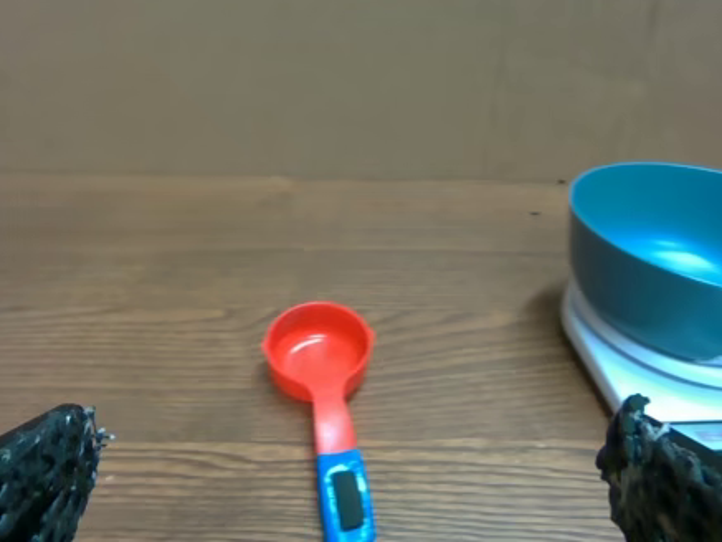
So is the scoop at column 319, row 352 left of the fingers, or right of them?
Left.

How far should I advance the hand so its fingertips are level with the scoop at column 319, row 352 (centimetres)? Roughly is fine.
20 centimetres.

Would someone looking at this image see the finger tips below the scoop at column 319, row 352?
Yes.

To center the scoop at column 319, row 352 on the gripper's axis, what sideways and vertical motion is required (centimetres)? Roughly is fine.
Left: 2 centimetres / down: 14 centimetres.

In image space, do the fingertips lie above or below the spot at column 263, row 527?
Above.

